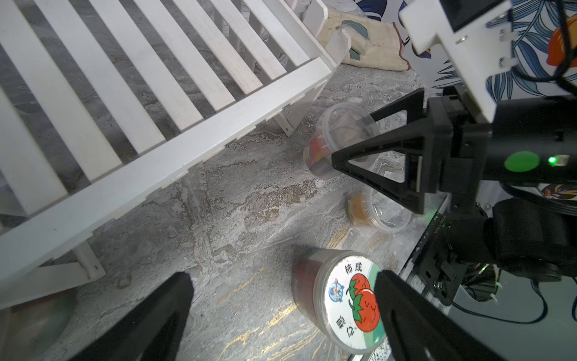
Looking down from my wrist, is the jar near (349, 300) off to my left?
No.
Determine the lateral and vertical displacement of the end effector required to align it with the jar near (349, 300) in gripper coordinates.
Right by 6.4 cm, down by 10.7 cm.
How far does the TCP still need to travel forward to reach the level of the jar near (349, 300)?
About 5.9 cm.
